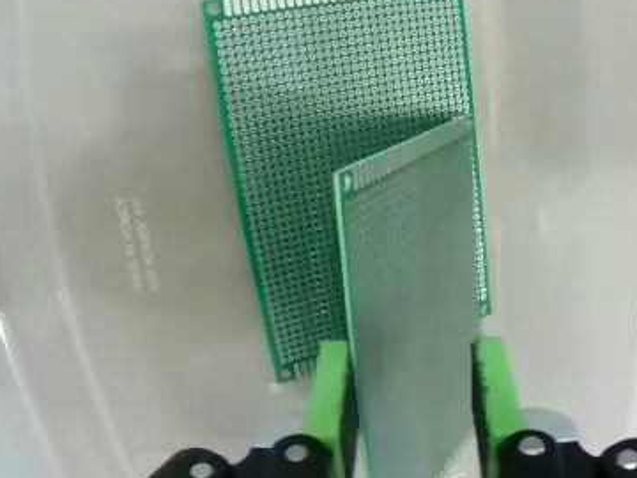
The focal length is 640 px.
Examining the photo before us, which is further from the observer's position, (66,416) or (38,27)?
(66,416)

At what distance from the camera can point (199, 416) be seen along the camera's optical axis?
20.5 centimetres

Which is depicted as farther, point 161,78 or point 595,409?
point 595,409

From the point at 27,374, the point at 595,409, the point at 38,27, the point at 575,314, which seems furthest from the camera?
the point at 595,409

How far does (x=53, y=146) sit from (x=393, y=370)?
0.110m

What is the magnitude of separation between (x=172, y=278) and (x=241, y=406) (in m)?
0.050

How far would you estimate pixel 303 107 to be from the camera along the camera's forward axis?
0.182m

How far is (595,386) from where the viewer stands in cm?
25.6

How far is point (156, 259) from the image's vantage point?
0.186 m

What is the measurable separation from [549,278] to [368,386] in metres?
0.115

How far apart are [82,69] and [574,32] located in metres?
0.162

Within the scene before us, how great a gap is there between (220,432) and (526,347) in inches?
4.70

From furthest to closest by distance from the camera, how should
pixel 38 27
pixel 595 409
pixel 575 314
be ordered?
pixel 595 409, pixel 575 314, pixel 38 27

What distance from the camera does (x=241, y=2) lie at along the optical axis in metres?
0.169

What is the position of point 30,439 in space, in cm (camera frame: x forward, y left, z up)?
(19.1, 9.6, -6.7)

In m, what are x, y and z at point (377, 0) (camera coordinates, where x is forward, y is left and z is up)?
(0.178, -0.016, 0.070)

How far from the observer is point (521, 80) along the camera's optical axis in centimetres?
20.0

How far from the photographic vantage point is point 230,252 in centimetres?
19.1

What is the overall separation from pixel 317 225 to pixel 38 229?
0.084 meters

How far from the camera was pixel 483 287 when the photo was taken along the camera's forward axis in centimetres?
21.6

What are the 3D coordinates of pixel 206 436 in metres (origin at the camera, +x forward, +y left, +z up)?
(0.208, 0.039, -0.067)

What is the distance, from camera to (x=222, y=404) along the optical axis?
0.205 m
